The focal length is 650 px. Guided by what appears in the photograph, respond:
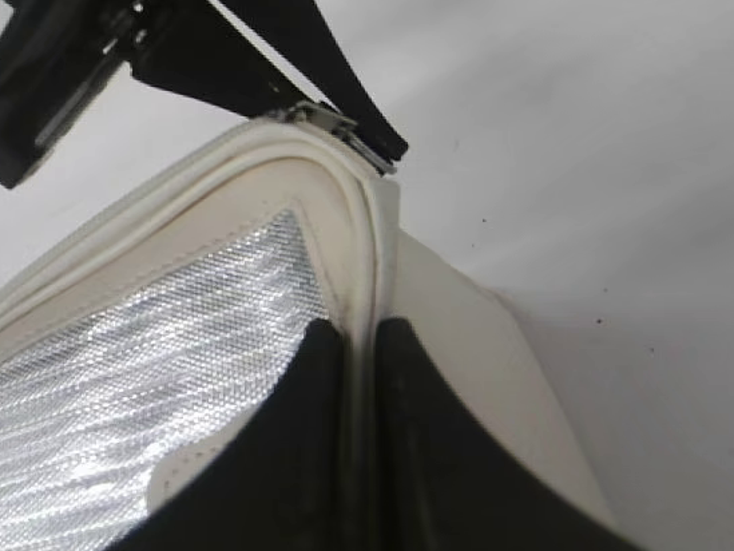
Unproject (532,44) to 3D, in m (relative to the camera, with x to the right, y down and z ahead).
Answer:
(0.068, -0.095, 0.267)

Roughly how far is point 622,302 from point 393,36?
0.161 metres

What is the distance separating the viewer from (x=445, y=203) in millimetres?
267

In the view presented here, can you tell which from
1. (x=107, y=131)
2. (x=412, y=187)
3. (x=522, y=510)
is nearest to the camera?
(x=522, y=510)

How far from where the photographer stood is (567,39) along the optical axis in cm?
26.0

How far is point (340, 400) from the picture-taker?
4.02 inches

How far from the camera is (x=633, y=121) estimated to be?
240 millimetres

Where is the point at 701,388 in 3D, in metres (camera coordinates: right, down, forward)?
(0.104, 0.035, 0.208)

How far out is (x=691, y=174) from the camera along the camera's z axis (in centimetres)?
22.6

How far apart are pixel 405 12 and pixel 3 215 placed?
0.278m

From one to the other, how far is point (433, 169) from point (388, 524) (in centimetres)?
20.2

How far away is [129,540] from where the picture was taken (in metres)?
0.063

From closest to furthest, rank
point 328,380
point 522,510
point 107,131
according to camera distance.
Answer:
1. point 522,510
2. point 328,380
3. point 107,131

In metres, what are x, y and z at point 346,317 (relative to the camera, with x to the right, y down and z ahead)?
(-0.004, 0.008, 0.119)

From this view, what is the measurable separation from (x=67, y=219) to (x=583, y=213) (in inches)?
11.27

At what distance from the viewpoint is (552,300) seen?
0.776 ft

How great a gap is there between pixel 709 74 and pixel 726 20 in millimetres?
22

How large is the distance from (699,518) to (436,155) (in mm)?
159

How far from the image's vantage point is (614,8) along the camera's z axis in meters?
0.255

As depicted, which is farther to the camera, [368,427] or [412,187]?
[412,187]

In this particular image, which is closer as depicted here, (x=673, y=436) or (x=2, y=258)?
(x=673, y=436)

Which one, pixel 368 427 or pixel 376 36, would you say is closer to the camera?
pixel 368 427

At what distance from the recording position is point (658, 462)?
0.209 m
